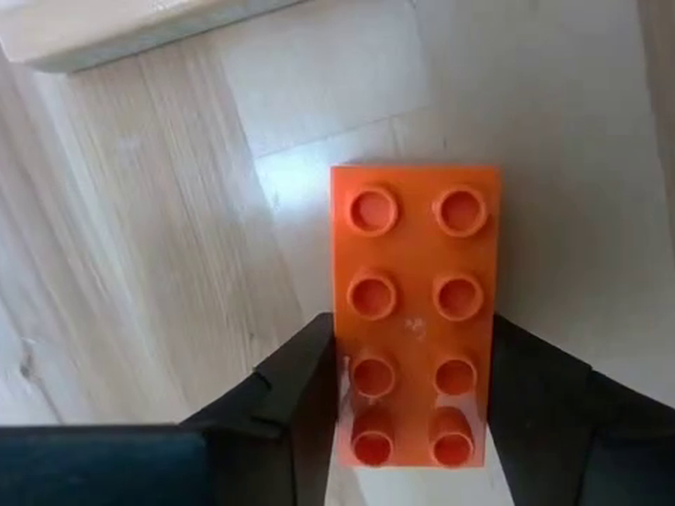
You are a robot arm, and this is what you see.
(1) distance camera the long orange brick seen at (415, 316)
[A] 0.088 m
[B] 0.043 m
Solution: A
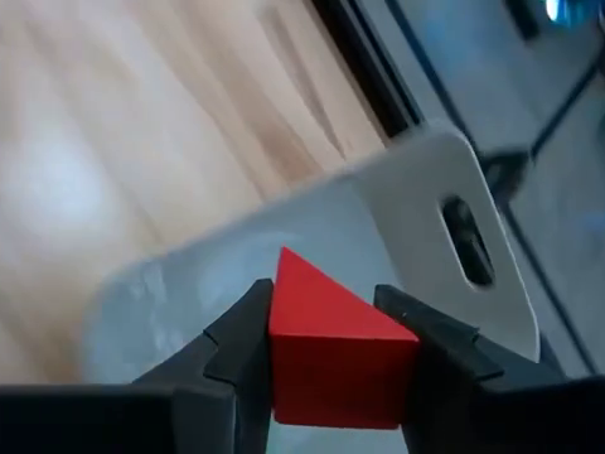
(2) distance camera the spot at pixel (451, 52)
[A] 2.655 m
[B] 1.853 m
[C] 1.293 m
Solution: B
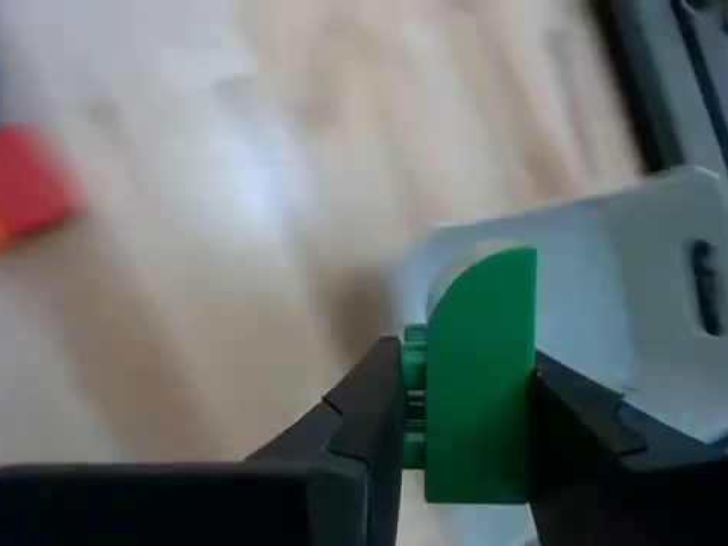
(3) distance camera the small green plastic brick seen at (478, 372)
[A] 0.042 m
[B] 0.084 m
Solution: B
